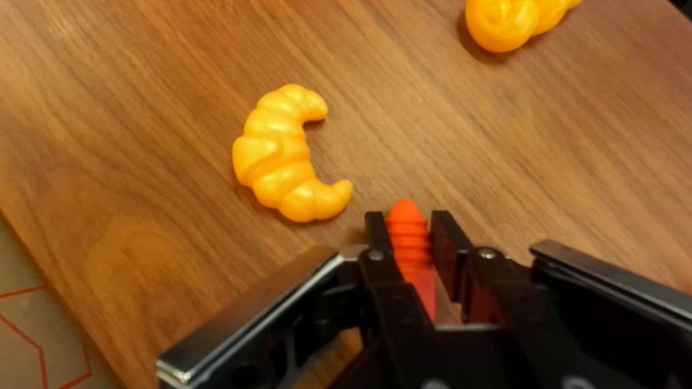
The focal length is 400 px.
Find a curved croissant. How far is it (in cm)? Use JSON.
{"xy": [272, 166], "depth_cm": 17.0}
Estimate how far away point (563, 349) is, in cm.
7.9
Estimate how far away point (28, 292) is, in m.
0.17
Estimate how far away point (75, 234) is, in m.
0.18
